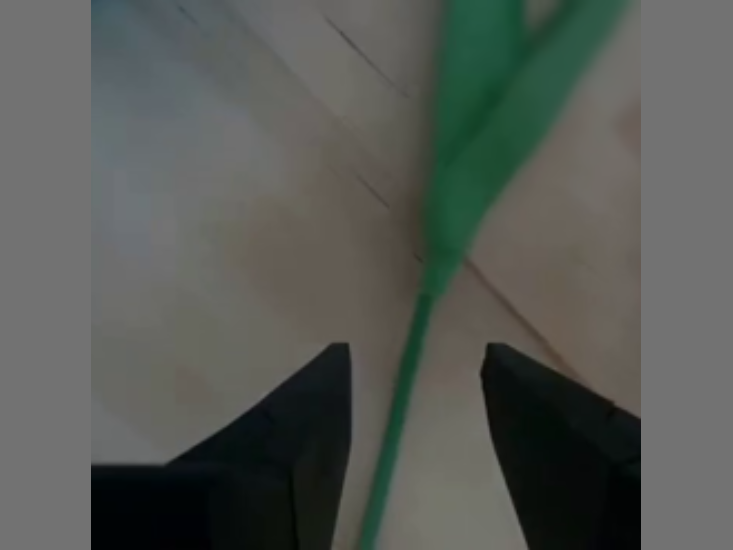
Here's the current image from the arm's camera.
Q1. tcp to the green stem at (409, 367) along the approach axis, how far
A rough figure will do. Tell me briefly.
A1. Roughly 1 cm ahead of the tips.

